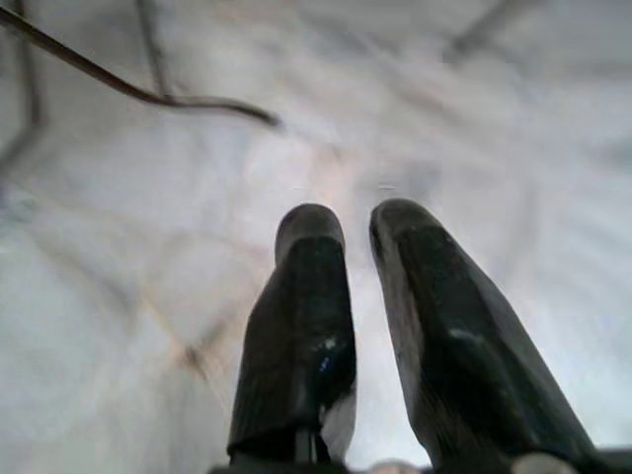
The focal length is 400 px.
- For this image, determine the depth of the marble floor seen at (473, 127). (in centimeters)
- approx. 84.2 centimeters
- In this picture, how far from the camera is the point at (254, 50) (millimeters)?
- approx. 956 millimeters
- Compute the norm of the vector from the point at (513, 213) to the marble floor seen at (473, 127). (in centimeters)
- approx. 20.1 centimeters
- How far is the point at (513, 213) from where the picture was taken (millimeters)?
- approx. 794 millimeters
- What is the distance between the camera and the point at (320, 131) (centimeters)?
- approx. 85.9 centimeters
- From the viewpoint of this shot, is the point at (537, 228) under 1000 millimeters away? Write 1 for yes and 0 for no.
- 1
